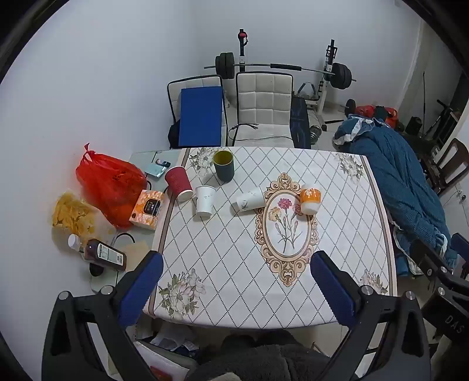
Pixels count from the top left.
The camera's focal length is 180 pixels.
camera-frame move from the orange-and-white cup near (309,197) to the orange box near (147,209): 0.559 meters left, 0.042 meters down and 0.029 meters forward
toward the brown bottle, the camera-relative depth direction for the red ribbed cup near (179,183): closer
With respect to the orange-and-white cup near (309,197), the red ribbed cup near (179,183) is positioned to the left in the frame.
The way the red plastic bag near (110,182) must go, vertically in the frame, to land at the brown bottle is down.
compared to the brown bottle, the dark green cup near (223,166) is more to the right in this shot.
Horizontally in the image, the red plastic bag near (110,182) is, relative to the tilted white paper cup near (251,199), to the left.
